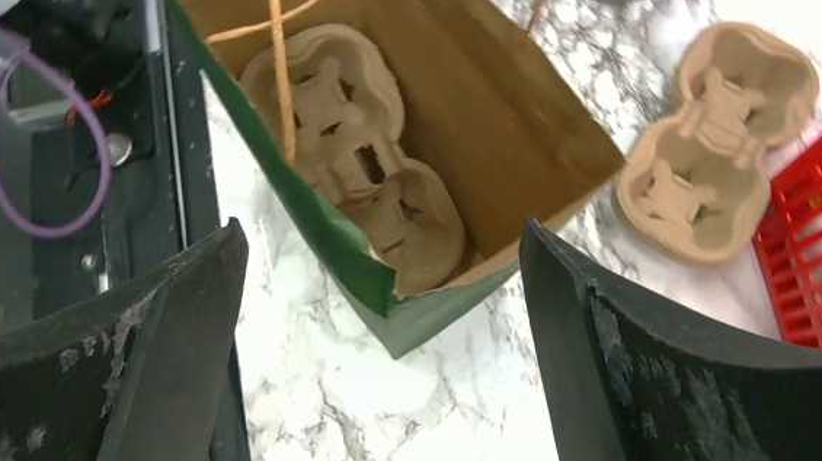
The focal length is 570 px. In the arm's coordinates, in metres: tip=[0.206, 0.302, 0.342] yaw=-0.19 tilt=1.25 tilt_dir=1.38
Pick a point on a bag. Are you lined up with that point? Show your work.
Bag: pixel (515, 149)
Spot straight below the gripper: (398, 342)
Error right in the picture ≈ 0.070 m
Error up in the picture ≈ 0.091 m
Picture right, in the arm's axes = (cos(yaw), sin(yaw)) = (cos(-0.19), sin(-0.19)) = (0.982, -0.189)
Picture up, in the arm's axes = (-sin(yaw), cos(yaw)) = (0.189, 0.982)
Move = error right * picture right + error up * picture up = 0.070 * (0.982, -0.189) + 0.091 * (0.189, 0.982) = (0.086, 0.076) m
Goal = tip + move = (0.206, 0.302) + (0.086, 0.076) = (0.292, 0.378) m
Distance to move = sqrt(0.086^2 + 0.076^2) = 0.115 m
Lined up (within 0.02 m)? 0.115 >= 0.02, so no
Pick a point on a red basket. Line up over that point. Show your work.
Red basket: pixel (811, 243)
Spot straight below the gripper: (398, 342)
Error right in the picture ≈ 0.289 m
Error up in the picture ≈ 0.055 m
Picture right, in the arm's axes = (cos(yaw), sin(yaw)) = (cos(-0.19), sin(-0.19)) = (0.982, -0.189)
Picture up, in the arm's axes = (-sin(yaw), cos(yaw)) = (0.189, 0.982)
Move = error right * picture right + error up * picture up = 0.289 * (0.982, -0.189) + 0.055 * (0.189, 0.982) = (0.294, -0.001) m
Goal = tip + move = (0.206, 0.302) + (0.294, -0.001) = (0.500, 0.301) m
Distance to move = sqrt(0.294^2 + (-0.001)^2) = 0.294 m
Already lined up (within 0.02 m)? 0.294 >= 0.02, so no
